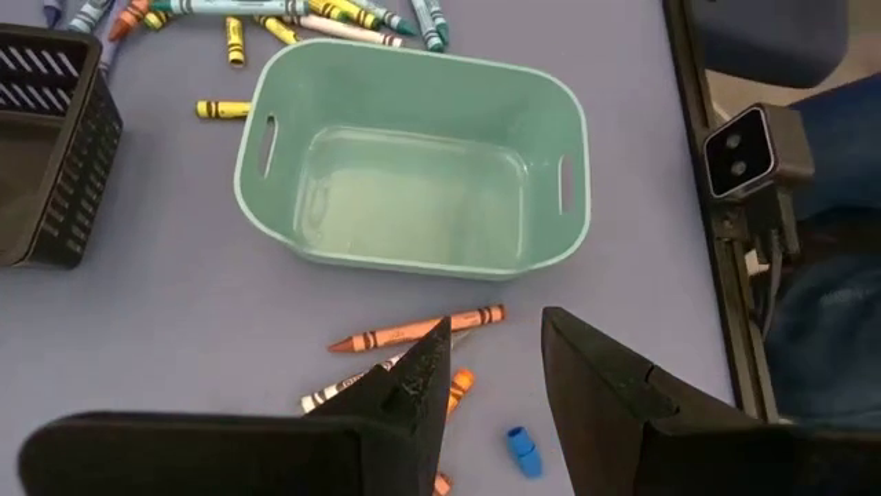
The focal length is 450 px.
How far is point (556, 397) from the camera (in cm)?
9.0
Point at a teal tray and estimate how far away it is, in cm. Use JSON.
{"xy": [413, 172], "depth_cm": 26.1}
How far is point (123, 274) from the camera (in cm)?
22.3
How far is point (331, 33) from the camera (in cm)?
28.5
